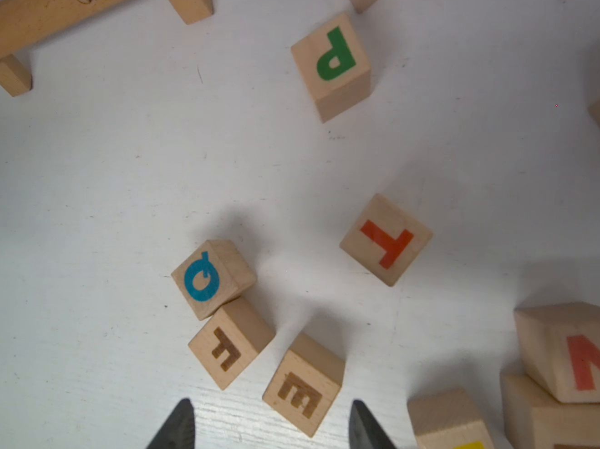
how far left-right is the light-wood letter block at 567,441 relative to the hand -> 11.4 centimetres to the right, roughly.
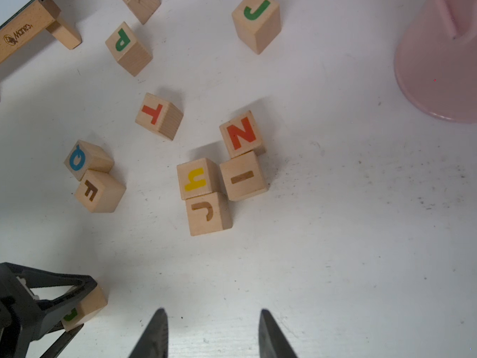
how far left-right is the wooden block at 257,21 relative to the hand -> 3.5 centimetres to the right, roughly.
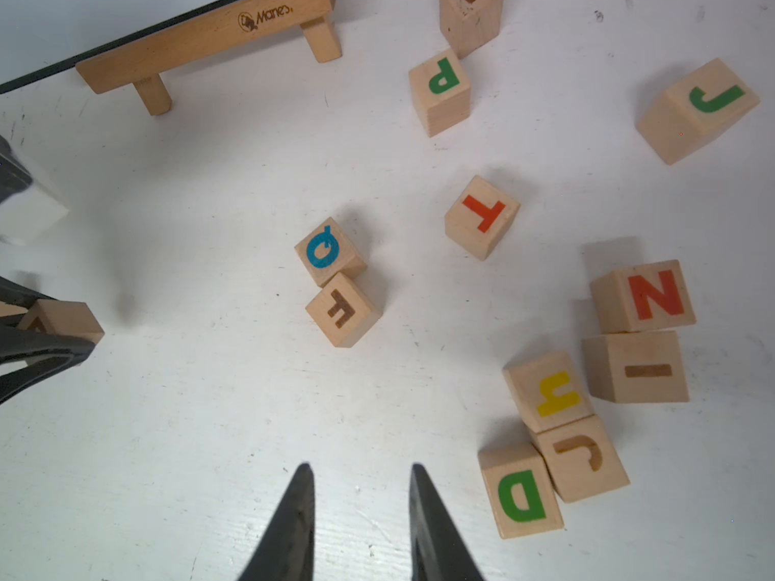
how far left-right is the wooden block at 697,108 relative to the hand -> 16.5 centimetres to the right, roughly.
